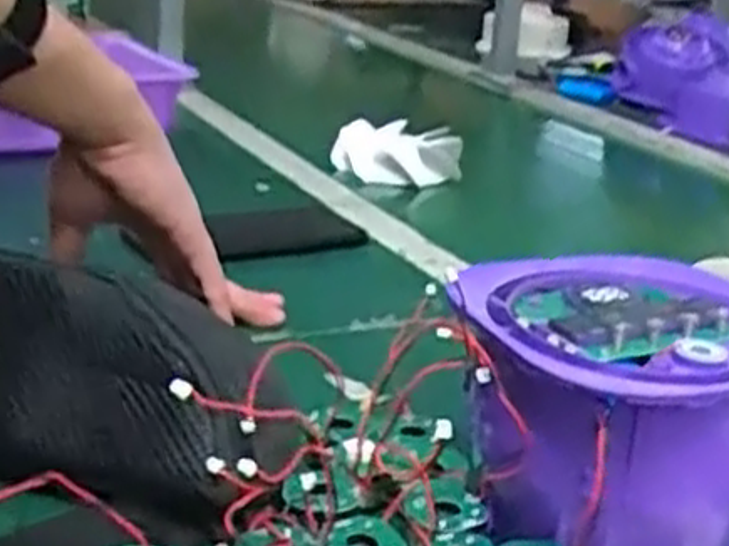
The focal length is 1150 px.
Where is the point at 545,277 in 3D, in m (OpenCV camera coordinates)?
(0.077, 0.002, 0.487)

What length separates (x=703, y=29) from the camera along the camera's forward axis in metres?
1.34

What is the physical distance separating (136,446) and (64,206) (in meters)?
0.22

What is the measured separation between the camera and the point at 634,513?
0.41m

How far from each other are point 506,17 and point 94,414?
107.3 cm

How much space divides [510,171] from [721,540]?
3.232ft

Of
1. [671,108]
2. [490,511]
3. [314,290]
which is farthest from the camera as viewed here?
[671,108]

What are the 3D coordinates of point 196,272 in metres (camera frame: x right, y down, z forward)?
(-0.092, 0.000, 0.641)

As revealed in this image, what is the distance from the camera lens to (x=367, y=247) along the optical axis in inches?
31.82

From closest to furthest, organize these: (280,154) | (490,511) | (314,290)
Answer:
(490,511) < (314,290) < (280,154)

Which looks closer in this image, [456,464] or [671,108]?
[456,464]

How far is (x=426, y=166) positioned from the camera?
0.99m

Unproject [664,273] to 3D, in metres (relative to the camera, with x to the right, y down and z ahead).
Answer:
(0.130, 0.000, 0.495)

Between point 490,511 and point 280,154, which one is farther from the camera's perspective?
point 280,154

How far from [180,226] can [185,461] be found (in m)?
0.20

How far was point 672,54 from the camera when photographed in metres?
1.29

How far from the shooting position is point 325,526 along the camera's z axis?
0.43 meters

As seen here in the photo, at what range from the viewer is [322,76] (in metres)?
1.94

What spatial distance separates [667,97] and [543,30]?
0.28 m

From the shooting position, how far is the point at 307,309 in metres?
0.81

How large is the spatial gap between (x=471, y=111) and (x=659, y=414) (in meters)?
1.02

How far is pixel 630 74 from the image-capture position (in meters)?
1.32
